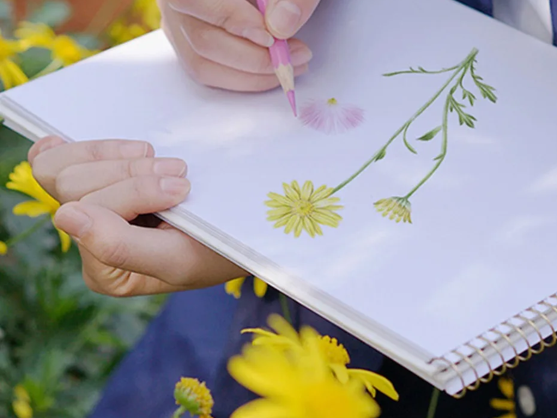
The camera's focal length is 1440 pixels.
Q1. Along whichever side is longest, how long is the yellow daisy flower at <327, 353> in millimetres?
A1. 63

